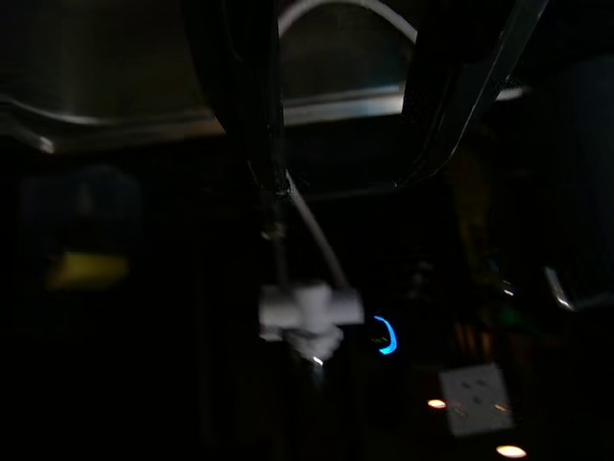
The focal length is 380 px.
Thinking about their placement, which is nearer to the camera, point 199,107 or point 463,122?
point 463,122

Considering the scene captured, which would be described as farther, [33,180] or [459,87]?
[33,180]

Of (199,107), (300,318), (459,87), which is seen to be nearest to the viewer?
(459,87)

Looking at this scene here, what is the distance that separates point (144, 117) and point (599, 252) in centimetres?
48.5

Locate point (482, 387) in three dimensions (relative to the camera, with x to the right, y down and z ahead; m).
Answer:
(0.215, 0.182, 0.457)

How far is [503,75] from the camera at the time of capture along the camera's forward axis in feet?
0.218

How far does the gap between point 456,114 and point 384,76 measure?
39.2cm

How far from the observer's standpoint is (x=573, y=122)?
14.10 inches

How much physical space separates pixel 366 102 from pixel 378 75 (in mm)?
33

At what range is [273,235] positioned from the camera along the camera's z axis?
1.486ft

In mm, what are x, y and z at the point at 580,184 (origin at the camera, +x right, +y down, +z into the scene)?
(259, -50, 351)

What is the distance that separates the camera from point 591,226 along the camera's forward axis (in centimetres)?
34.4

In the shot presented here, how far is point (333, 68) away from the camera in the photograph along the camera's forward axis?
0.434 m

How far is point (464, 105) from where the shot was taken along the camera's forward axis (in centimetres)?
7.0

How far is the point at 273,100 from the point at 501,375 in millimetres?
496

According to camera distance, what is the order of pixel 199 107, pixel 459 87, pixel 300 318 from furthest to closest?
pixel 199 107
pixel 300 318
pixel 459 87

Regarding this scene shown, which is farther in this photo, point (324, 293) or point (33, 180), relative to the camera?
point (33, 180)

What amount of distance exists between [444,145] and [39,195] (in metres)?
0.506

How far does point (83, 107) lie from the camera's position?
1.378 ft

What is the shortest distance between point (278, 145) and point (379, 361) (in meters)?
0.434

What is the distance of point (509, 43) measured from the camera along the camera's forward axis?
6.2 centimetres

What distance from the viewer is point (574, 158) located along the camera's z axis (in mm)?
356

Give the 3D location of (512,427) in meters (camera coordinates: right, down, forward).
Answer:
(0.246, 0.225, 0.445)
